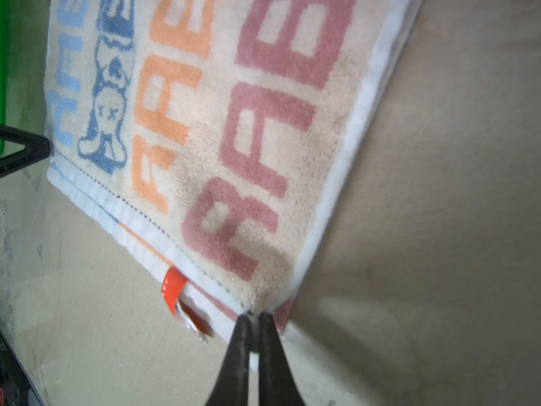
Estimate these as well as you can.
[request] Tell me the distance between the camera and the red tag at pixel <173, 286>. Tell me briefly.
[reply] 13.1 centimetres from the camera.
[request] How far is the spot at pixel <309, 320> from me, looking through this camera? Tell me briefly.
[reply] Somewhere near 10.1 centimetres.
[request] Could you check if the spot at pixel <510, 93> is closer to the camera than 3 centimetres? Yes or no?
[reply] no
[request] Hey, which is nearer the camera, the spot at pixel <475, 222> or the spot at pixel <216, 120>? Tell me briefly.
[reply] The spot at pixel <475, 222>, by the look of it.
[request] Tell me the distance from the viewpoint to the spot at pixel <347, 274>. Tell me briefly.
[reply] About 9.3 centimetres.
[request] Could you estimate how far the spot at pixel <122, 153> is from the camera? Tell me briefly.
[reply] Maybe 14.2 centimetres.
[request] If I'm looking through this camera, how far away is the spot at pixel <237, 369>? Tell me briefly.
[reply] About 6.6 centimetres from the camera.
